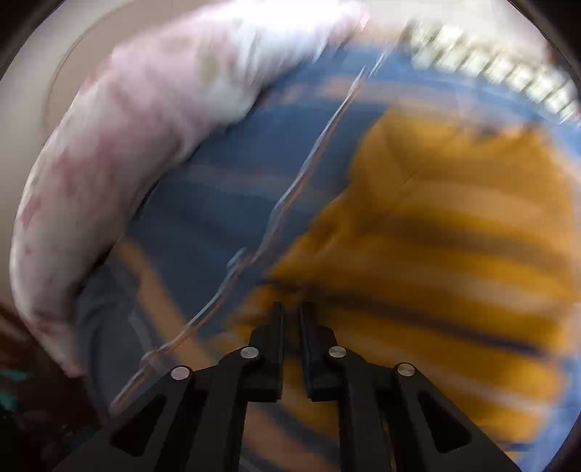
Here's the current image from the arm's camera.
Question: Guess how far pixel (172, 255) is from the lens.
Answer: 19.2 centimeters

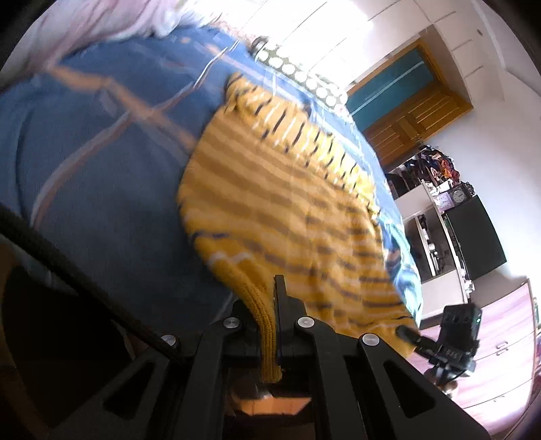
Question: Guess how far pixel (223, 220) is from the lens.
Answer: 19.2 centimeters

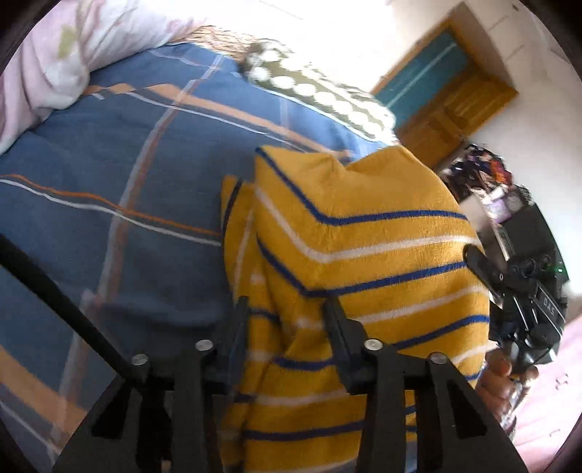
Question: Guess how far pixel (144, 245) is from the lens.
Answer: 14.6 centimeters

